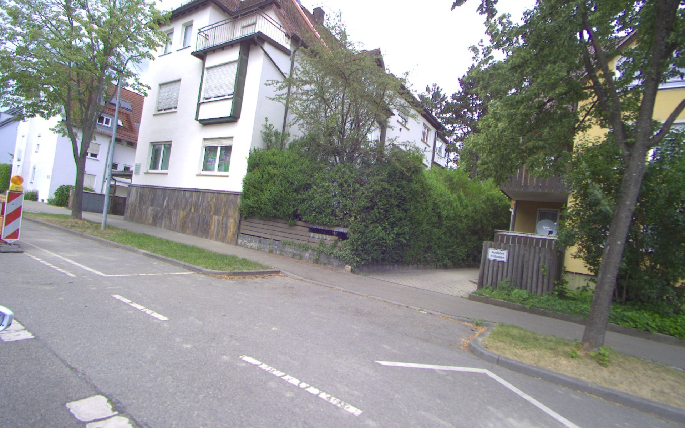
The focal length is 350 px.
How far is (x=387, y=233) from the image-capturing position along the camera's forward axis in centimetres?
1221

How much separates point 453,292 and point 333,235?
4.34 metres

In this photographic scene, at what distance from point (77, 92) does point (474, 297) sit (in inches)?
680

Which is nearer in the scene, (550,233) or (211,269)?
(211,269)

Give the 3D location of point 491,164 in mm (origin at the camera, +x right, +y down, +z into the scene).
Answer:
(2803, -1082, 6686)

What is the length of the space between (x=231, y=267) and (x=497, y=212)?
23.6 metres

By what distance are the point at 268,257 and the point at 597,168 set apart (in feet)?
30.7

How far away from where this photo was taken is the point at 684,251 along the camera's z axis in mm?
6760

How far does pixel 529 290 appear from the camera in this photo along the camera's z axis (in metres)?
9.10

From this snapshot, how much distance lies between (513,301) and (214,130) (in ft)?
44.7

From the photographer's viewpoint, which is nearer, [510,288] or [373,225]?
[510,288]

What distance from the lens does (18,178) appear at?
105ft

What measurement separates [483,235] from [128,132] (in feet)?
108

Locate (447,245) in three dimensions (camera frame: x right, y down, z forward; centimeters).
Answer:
(528, 105, 1796)

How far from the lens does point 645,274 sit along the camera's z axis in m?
7.28

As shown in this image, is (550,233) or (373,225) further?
(550,233)

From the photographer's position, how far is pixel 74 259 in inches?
316

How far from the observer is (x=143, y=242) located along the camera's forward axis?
1138cm

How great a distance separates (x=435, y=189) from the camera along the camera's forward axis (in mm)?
16009

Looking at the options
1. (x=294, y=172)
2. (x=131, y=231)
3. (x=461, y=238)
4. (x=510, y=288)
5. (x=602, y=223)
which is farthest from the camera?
(x=461, y=238)

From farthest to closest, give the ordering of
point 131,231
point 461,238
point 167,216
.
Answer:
point 461,238
point 167,216
point 131,231

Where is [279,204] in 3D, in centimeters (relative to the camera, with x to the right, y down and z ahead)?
(-232, -65, 1269)

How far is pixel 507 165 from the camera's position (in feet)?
21.5
